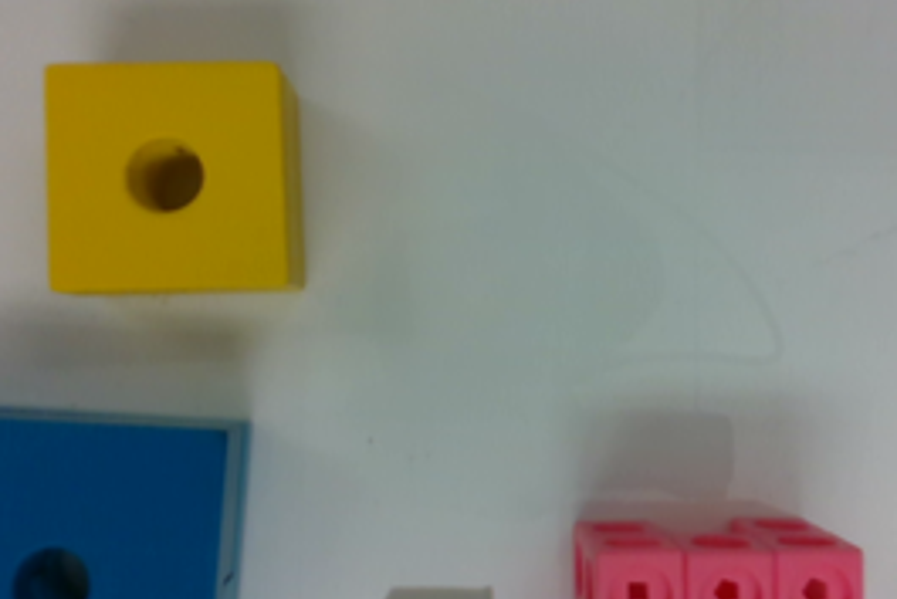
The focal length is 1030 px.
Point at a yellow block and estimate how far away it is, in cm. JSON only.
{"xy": [174, 157], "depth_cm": 23.9}
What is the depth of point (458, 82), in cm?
26.2
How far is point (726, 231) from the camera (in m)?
0.27
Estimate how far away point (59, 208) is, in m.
0.23
